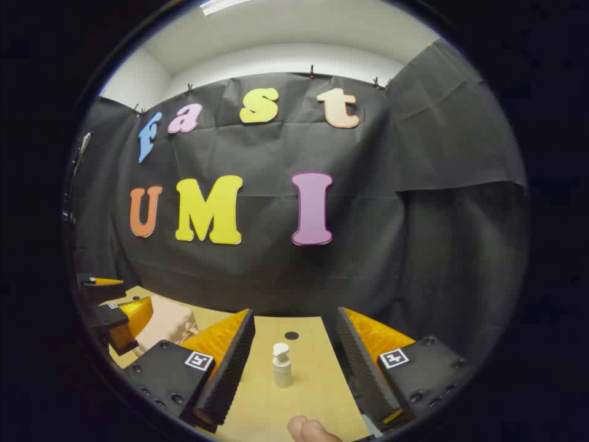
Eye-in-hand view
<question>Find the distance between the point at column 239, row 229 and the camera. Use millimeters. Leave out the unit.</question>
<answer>778</answer>
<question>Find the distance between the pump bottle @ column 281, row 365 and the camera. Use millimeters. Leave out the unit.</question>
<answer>334</answer>
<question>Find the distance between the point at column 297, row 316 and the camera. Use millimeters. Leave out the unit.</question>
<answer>784</answer>
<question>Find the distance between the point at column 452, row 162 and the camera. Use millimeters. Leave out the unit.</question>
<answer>543</answer>
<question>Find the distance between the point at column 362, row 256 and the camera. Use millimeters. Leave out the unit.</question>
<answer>803</answer>
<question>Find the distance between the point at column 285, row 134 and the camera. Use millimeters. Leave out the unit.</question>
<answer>795</answer>
